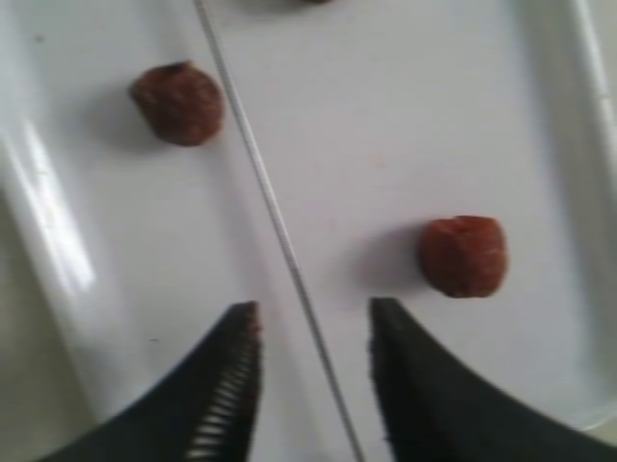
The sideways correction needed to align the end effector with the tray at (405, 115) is 0.032m right.
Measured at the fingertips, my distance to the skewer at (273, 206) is 0.055m.
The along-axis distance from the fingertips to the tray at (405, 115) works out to 0.062m.
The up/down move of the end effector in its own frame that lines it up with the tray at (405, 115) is 0.045m up.
